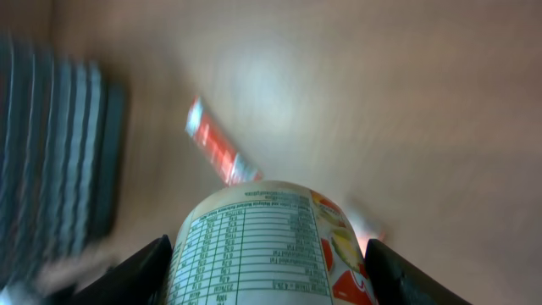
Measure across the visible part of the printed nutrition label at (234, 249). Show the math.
Real size ≈ 3.8 cm
Edges: (183, 250), (321, 249)
Size in pixels = √((321 - 183)² + (250 - 249)²) = 138 px
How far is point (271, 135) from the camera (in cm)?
31.8
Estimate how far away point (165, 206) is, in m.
0.428
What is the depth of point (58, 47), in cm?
67.3
